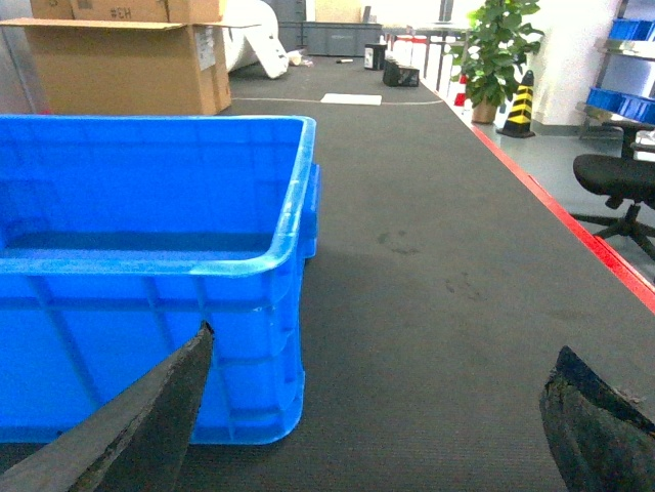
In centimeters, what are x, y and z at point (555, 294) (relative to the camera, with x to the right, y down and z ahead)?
(26.6, 4.9, 49.3)

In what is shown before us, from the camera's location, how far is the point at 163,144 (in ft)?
1.653

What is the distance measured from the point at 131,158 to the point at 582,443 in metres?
0.552

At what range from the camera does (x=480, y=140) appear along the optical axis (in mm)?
1050

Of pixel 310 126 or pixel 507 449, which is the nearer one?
pixel 507 449

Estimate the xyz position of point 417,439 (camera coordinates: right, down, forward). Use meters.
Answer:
(0.066, 0.148, 0.325)

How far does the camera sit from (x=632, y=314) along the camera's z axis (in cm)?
46.4

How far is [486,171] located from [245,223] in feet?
1.825

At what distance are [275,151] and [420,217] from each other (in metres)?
0.275

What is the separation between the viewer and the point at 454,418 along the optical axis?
34.1 cm

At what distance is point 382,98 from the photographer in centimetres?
148.3

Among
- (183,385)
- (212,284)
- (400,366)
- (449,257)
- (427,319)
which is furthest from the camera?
(449,257)

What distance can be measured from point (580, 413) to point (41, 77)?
1416 millimetres

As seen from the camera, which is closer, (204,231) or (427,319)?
(427,319)

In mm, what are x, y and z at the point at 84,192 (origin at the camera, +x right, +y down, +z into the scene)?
(-332, -82, 539)

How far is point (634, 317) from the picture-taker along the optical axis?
18.07 inches

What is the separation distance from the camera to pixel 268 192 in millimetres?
534

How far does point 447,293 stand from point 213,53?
1.038 m

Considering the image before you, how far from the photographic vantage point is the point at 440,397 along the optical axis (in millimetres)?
360

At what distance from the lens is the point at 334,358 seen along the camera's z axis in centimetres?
39.5

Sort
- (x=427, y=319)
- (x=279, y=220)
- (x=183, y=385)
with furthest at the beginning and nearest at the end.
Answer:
(x=427, y=319), (x=279, y=220), (x=183, y=385)

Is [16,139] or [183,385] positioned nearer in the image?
[183,385]

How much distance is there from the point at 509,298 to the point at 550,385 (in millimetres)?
420
